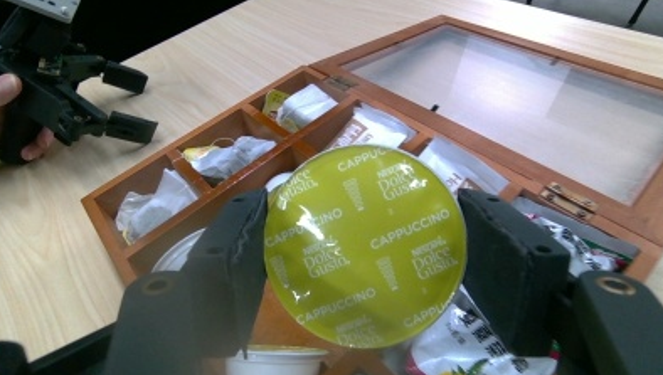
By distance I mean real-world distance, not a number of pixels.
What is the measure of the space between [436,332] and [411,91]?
21.9 centimetres

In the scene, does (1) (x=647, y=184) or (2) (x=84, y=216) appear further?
(2) (x=84, y=216)

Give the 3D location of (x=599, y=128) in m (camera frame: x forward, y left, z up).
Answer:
(0.275, -0.202, 0.044)

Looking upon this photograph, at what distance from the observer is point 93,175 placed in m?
0.33

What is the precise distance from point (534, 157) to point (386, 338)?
23.3 cm

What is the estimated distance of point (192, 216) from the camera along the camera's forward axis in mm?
219

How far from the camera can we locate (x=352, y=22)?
1.482 feet

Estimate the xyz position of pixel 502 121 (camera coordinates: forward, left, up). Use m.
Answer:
(0.301, -0.140, 0.054)

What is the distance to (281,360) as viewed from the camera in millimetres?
158

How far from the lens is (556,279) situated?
0.07 m

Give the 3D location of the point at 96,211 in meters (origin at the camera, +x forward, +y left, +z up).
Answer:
(0.227, 0.147, -0.015)

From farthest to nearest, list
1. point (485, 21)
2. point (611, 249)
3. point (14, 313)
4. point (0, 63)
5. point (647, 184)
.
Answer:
point (485, 21) → point (0, 63) → point (14, 313) → point (647, 184) → point (611, 249)

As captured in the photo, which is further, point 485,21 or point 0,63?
point 485,21

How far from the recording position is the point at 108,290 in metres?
0.25

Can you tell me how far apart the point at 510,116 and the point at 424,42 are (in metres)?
0.13

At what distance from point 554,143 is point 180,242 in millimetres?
268

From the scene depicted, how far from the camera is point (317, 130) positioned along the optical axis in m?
0.26

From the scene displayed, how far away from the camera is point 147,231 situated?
23.2cm

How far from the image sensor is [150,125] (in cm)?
33.7

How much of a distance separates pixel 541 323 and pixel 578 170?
22.1 cm

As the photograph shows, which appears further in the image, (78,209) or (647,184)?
(78,209)

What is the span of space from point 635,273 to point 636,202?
52 mm

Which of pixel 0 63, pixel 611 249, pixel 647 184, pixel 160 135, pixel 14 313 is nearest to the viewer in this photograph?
pixel 611 249
